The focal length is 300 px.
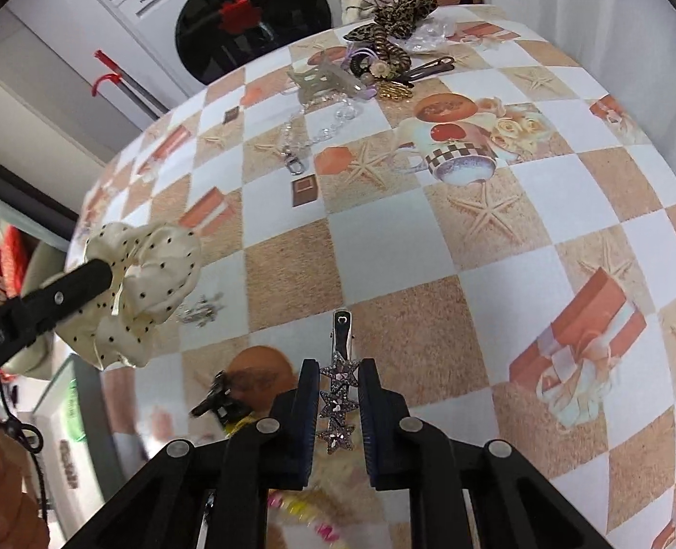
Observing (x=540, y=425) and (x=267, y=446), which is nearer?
(x=267, y=446)

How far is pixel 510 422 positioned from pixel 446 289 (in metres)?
0.081

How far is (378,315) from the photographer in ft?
0.534

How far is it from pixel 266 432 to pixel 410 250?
0.133 metres

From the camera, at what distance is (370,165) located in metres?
0.203

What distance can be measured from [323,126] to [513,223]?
17.3 centimetres

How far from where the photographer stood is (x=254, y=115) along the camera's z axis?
0.277 m

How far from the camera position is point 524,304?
0.139 meters

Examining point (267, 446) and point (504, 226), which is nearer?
point (267, 446)

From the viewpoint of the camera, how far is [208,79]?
0.770m

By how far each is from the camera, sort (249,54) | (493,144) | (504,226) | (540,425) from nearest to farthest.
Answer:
(540,425) → (504,226) → (493,144) → (249,54)

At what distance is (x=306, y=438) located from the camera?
0.069 metres

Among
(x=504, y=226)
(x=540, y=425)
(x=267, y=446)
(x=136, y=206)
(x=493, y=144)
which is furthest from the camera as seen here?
(x=136, y=206)

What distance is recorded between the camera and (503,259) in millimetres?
151

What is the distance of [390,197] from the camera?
189mm

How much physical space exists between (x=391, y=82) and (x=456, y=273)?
193 millimetres

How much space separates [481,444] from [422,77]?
294 mm

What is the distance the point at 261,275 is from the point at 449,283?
0.396 feet

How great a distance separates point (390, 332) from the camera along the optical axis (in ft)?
0.515

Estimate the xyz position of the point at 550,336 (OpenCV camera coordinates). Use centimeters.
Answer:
(11.5, 3.1, 12.8)

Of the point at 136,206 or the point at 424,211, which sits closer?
the point at 424,211

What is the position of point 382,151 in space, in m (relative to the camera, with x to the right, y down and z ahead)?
(0.033, -0.092, 0.205)

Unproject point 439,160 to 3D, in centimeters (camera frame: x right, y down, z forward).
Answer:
(7.0, -8.0, 18.8)
